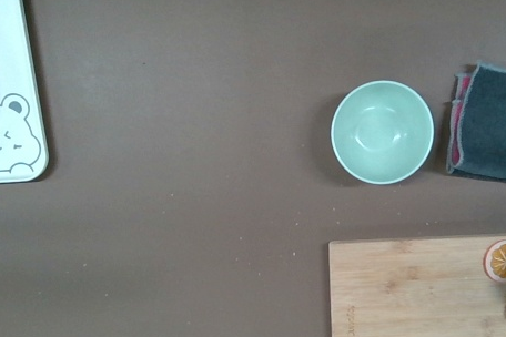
If someone looks at this photo as it is, which side, left or right, should they search for the green bowl at (x=383, y=125)?
Answer: Right
Which way must the camera pan, right or left, for the cutting board at (x=415, y=294) to arrive at the middle of the frame?
Answer: Right
